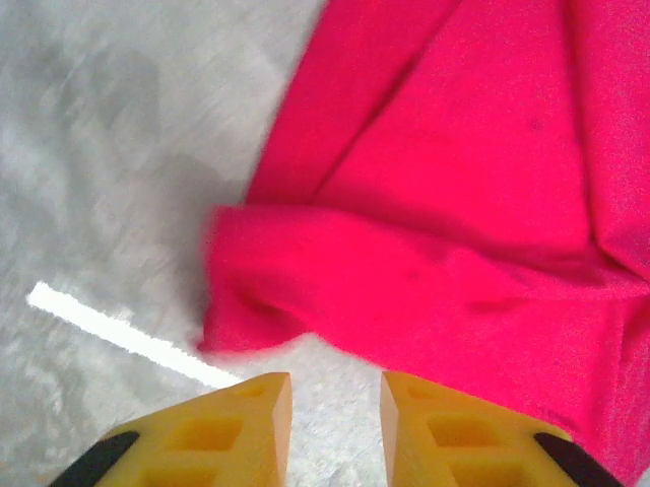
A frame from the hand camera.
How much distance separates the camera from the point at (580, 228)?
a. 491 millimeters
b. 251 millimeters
b

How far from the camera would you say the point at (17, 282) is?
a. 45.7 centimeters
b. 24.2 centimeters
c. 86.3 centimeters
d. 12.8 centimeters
d

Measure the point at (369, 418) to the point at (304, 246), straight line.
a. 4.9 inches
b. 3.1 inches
a

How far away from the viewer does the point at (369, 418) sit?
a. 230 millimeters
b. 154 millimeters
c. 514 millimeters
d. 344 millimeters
a

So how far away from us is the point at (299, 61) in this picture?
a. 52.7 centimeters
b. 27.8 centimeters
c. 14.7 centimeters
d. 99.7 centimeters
c

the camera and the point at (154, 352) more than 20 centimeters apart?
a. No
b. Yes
a

